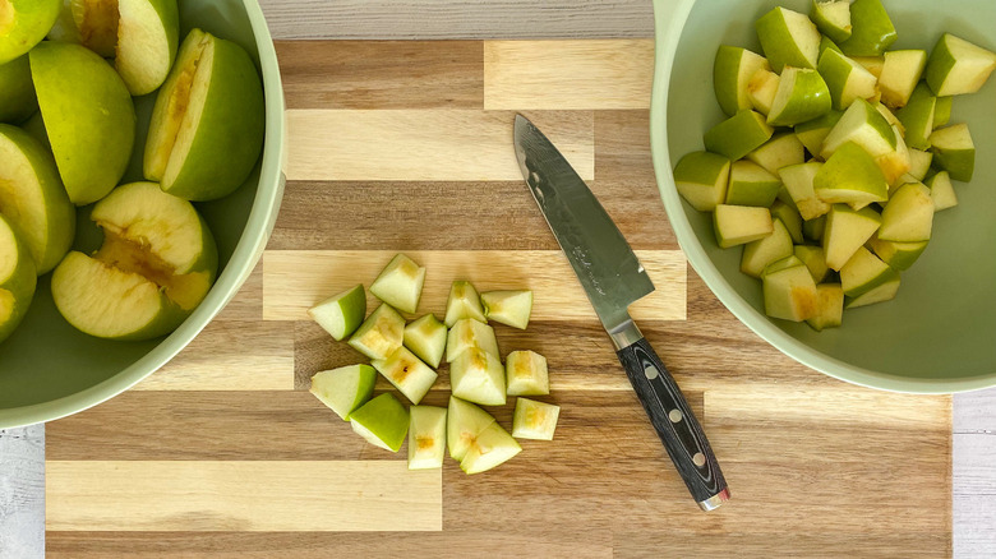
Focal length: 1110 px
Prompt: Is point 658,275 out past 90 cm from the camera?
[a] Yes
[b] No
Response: [b] No

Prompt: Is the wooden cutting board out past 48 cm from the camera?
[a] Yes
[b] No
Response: [a] Yes

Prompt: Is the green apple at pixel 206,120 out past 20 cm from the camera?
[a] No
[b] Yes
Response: [b] Yes

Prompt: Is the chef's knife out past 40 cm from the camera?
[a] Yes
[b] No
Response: [a] Yes

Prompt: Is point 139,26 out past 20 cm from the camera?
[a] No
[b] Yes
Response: [b] Yes

